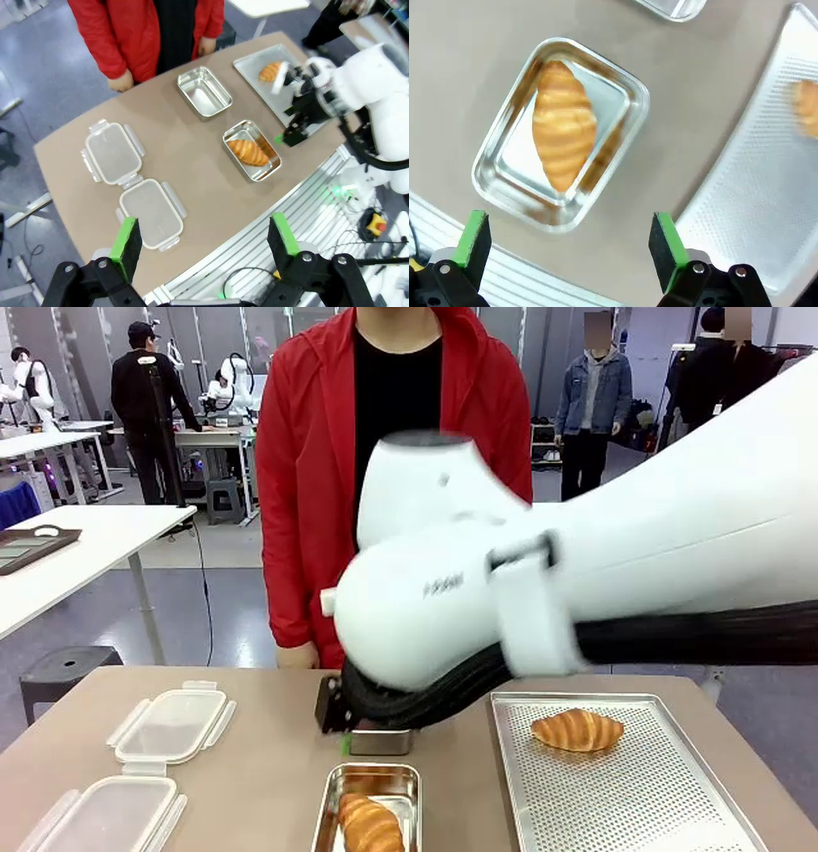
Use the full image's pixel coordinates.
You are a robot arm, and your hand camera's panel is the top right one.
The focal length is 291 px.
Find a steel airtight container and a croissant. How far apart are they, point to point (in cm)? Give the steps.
Steel airtight container: pixel (501, 171), depth ≈ 34.2 cm
Croissant: pixel (562, 125), depth ≈ 29.2 cm
Offset in the image plane ≈ 9.4 cm
Depth offset = 34.2 - 29.2 = 5.0 cm
Distance = √(offset in the image plane² + depth offset²) = √(9.4² + 5.0²) = 10.6 cm
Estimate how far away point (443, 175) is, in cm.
35.0
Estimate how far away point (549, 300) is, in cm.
53.7
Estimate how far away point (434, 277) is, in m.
0.08
